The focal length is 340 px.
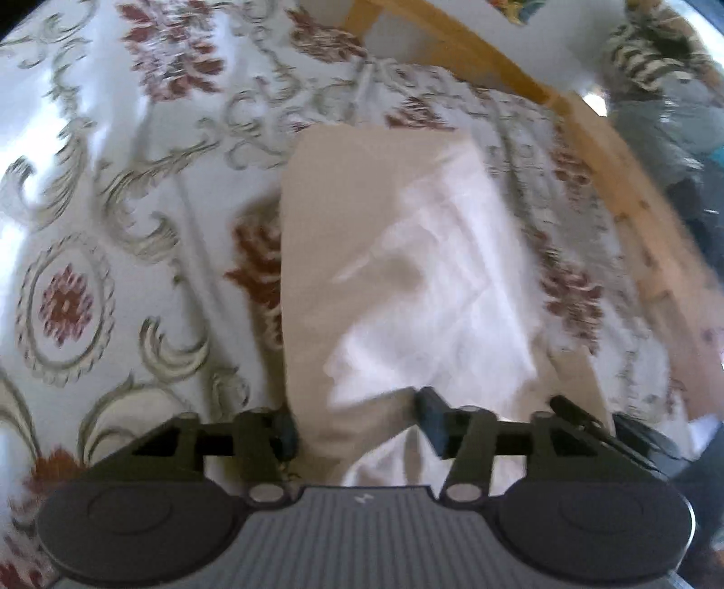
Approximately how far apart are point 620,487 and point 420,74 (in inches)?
25.26

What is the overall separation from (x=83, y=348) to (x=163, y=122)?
204mm

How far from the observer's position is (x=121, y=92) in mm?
166

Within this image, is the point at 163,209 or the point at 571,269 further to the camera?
the point at 571,269

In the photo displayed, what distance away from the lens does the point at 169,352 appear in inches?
5.87

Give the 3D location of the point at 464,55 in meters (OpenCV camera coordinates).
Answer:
(0.196, -0.511, 0.495)

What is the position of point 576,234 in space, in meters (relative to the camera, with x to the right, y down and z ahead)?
(0.388, -0.149, 0.518)

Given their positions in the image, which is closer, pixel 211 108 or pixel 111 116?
pixel 111 116

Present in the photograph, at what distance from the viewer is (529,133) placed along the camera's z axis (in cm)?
49.5

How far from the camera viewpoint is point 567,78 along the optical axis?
59.3 cm

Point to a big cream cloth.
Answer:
[398,253]

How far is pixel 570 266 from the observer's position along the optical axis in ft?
1.441

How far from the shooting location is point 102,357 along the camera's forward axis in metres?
0.129

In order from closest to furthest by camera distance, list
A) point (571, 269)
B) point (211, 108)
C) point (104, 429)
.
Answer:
point (104, 429) → point (211, 108) → point (571, 269)

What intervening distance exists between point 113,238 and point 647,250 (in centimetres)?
79.1

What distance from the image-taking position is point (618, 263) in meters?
0.512

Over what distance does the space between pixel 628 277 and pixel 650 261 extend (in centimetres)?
7.1

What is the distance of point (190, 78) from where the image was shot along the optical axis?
0.788 ft
